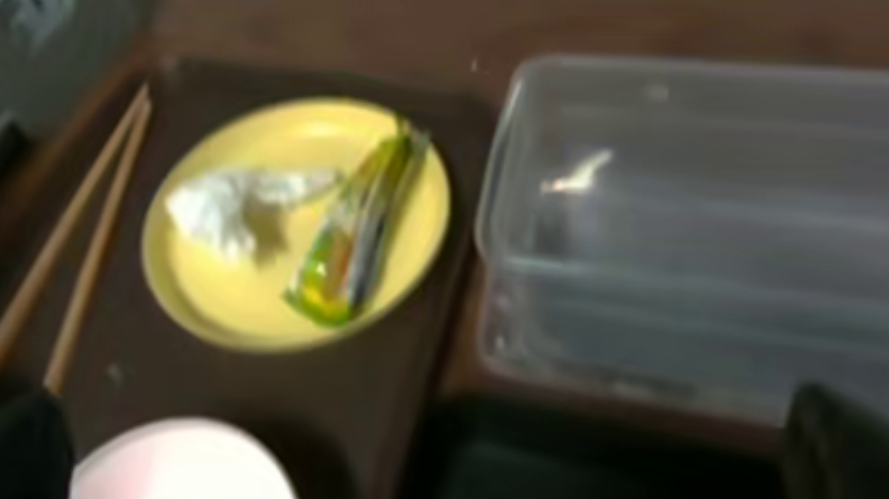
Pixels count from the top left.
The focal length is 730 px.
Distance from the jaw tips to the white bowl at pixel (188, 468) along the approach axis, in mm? 171
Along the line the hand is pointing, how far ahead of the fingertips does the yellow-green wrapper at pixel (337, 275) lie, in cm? 27.1
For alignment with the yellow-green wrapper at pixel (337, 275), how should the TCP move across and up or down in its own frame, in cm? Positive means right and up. [-4.3, -14.1]
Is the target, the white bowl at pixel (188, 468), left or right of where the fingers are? left
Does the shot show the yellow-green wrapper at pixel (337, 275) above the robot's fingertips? yes
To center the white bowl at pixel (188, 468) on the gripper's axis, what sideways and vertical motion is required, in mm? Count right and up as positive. [-103, -182]
